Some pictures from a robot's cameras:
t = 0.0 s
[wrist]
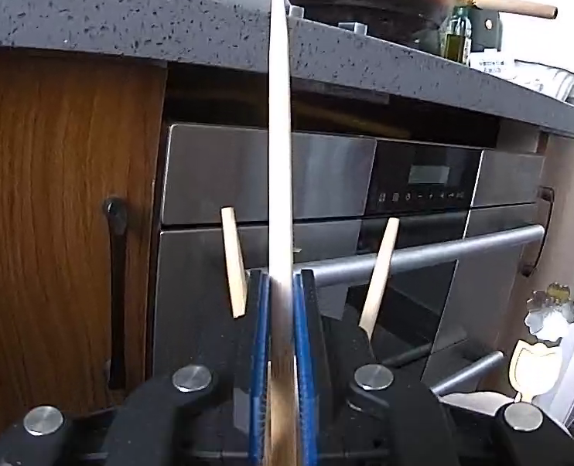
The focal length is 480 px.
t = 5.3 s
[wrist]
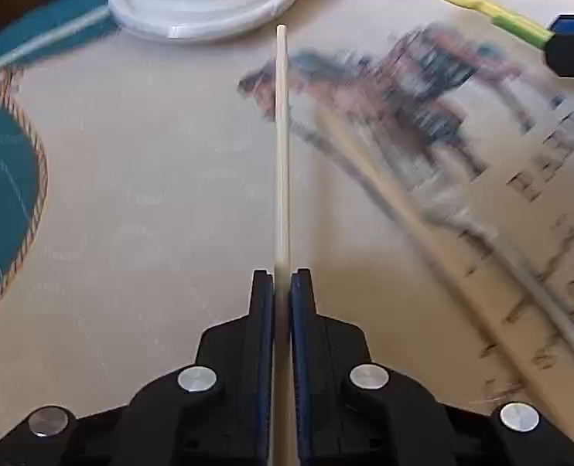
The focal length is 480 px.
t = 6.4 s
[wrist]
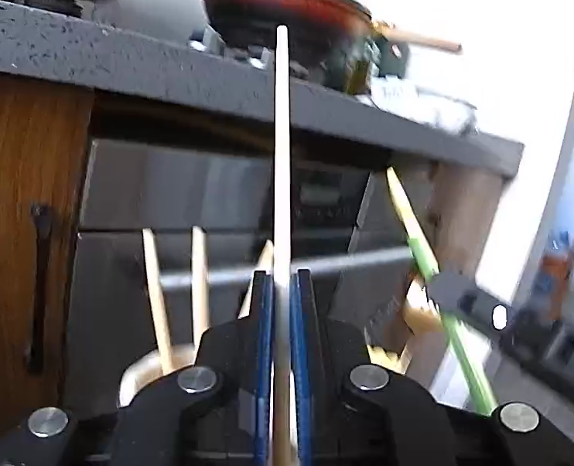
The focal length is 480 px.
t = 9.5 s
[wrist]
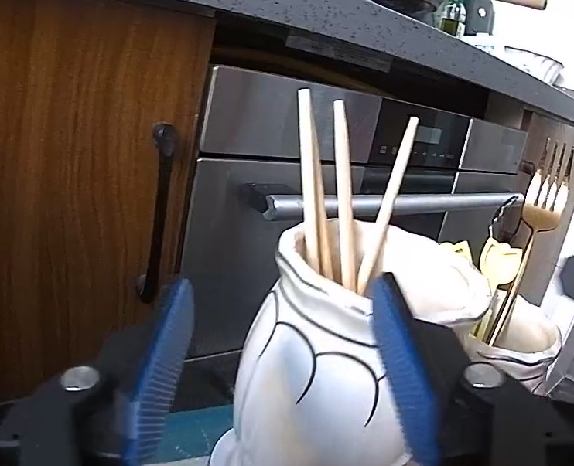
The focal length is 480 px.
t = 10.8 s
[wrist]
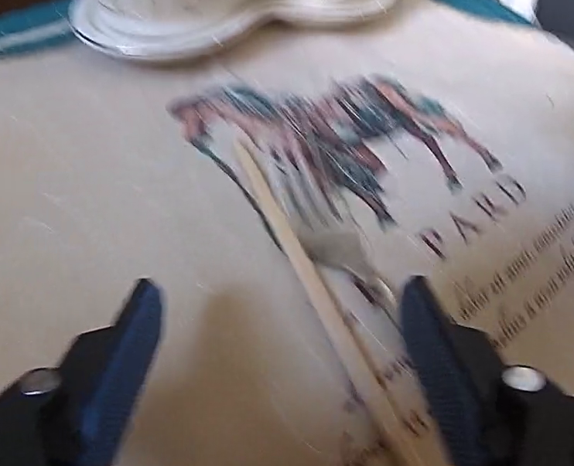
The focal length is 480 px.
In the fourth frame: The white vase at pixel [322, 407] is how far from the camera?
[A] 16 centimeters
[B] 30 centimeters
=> [A]
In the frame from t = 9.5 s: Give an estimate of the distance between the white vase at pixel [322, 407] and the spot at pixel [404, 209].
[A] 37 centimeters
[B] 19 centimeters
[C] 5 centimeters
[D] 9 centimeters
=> [A]
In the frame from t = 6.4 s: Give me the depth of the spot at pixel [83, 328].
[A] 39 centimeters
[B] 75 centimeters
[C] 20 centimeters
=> [A]
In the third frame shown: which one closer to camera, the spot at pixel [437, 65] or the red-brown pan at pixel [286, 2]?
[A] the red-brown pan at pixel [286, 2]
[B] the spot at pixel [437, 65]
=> [A]
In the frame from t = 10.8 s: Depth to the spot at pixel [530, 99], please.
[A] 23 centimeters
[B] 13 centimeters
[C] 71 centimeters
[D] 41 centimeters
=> [A]
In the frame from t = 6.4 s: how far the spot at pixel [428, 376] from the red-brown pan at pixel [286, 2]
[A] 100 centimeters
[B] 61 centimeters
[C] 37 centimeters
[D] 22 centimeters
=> [A]
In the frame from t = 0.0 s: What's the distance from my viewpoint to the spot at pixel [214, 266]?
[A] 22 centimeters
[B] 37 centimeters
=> [B]
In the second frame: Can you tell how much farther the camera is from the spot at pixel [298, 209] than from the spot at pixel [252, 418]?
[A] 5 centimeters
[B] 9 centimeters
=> [B]
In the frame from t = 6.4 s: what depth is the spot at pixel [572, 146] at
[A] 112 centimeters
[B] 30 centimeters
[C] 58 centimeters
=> [A]
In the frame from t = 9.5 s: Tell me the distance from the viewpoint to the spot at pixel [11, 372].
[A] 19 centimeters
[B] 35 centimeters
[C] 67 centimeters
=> [B]
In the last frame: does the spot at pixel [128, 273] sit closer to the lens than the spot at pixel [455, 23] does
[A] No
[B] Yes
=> [B]
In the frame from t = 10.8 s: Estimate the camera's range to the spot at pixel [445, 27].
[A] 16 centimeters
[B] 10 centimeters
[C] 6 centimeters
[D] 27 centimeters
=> [D]
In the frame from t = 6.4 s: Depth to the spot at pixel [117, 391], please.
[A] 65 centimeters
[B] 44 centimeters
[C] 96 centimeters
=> [B]
